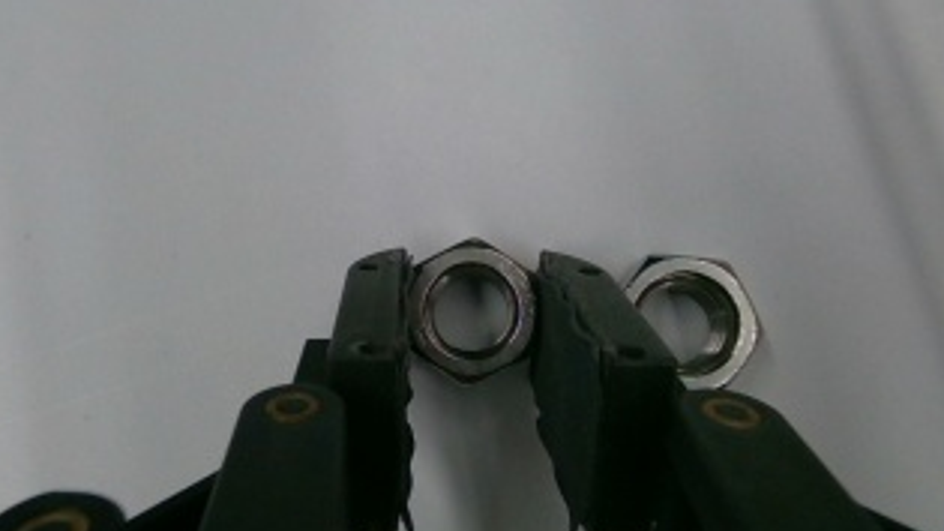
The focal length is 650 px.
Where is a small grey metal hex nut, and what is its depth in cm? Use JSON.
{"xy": [466, 262], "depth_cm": 8.9}
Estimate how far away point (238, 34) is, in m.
0.130
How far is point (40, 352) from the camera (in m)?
0.127
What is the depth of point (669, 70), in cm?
11.6
